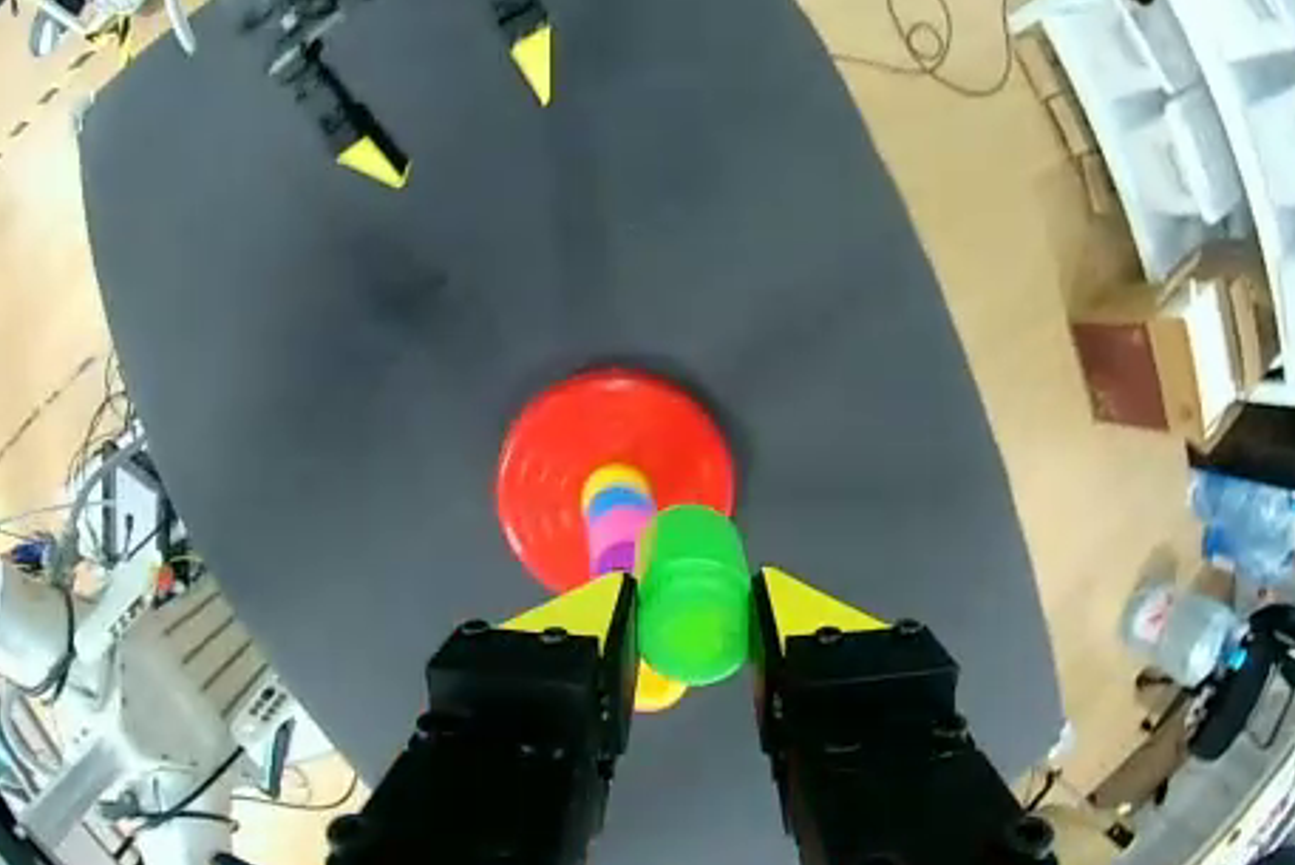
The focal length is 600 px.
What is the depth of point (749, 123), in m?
0.434
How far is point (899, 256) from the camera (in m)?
0.464
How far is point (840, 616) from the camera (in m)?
0.097
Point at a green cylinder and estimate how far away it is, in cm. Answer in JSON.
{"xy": [695, 562], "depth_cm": 11.0}
